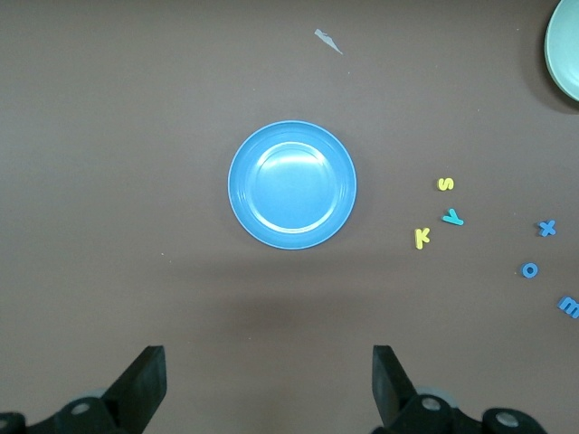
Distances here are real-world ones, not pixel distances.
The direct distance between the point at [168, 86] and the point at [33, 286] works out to 0.40 m.
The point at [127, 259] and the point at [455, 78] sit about 0.60 m from each other.
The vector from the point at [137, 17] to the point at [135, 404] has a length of 0.59 m.
